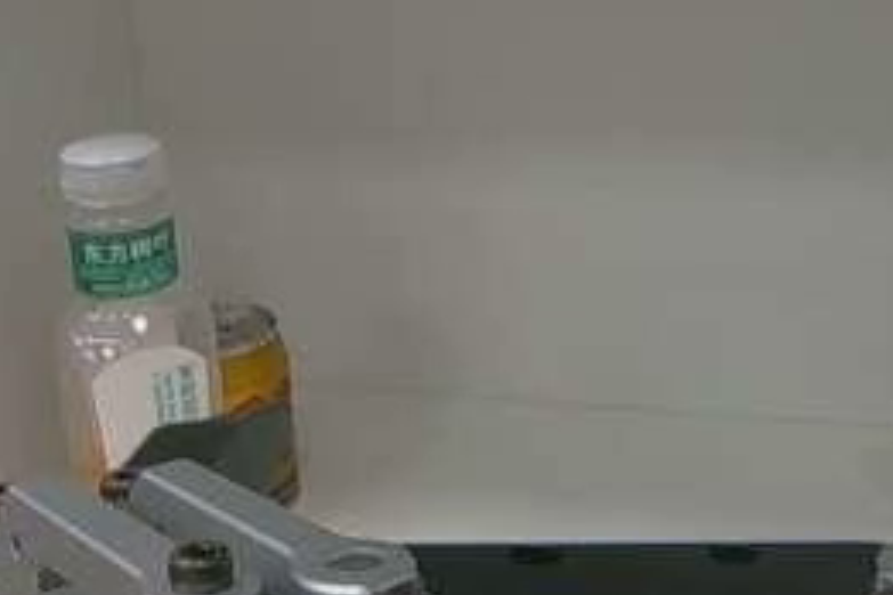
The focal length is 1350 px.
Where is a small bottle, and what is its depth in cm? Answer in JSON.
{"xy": [138, 371], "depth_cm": 52.0}
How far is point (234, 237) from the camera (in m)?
0.752
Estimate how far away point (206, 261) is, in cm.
76.0
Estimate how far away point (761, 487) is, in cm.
64.7
